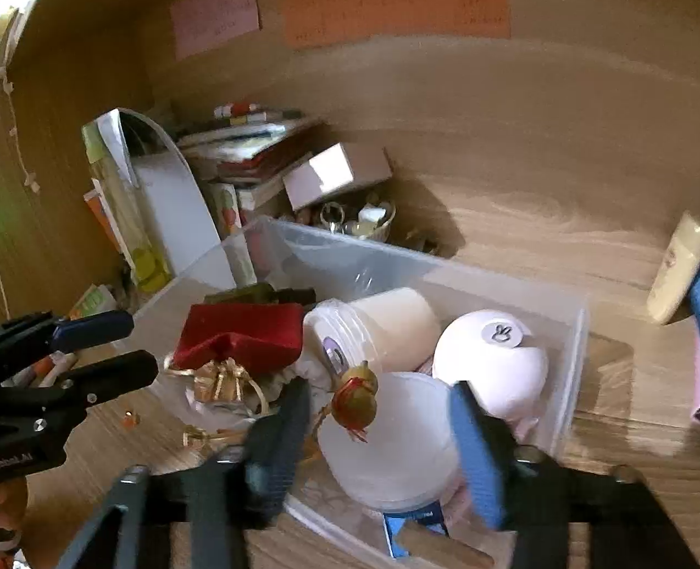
Input: For this photo, is the spot at pixel (374, 64) or the spot at pixel (594, 428) closer to the camera?
Output: The spot at pixel (594, 428) is closest.
Input: Depth of the spot at pixel (505, 481) from the viewer, in inches?
Output: Close to 2.5 inches.
Input: Which of these is closer to the viewer: the spot at pixel (577, 552) or the spot at pixel (132, 194)?
Output: The spot at pixel (577, 552) is nearer.
Input: Between the spot at pixel (479, 533) and the spot at pixel (132, 194), what's the distance, in inches?
Output: Around 17.0 inches, point to point.
Input: From this vantage point, how far off is the spot at pixel (103, 438), in inches?
Output: It's 8.4 inches away.
Input: Give me the range from the camera to the spot at pixel (479, 533). (in inches)
Output: About 5.2 inches.
Input: need distance the spot at pixel (577, 552) to the spot at pixel (505, 481)
(in inches)
Output: I get 5.3 inches.
